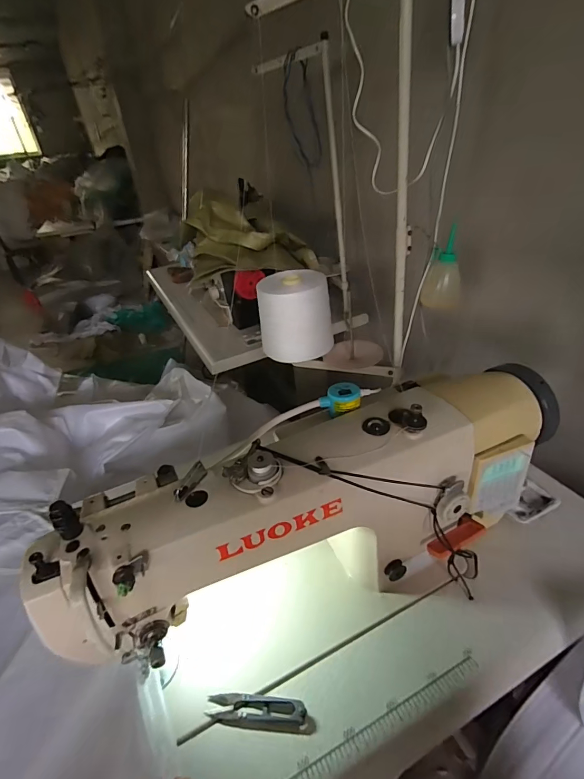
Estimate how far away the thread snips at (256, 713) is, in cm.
39.9
